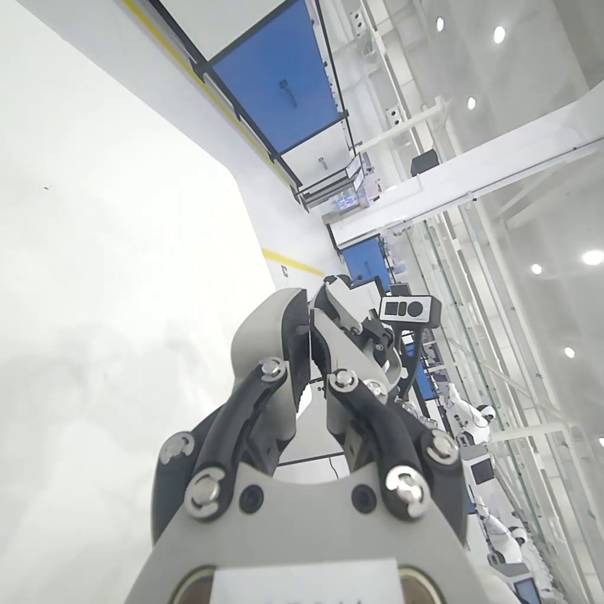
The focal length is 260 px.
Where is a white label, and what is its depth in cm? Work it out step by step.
Location: (355, 581)
Endpoints: (213, 581), (399, 581)
Span in pixels = 399 − 213 = 186 px
Physical span ≈ 3.3 cm
Depth = focal length × physical span / span in pixels = 260 × 3.3 / 186 = 4.6 cm
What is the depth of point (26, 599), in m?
0.156
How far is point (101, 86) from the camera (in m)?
0.333
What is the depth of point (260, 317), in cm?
11.0
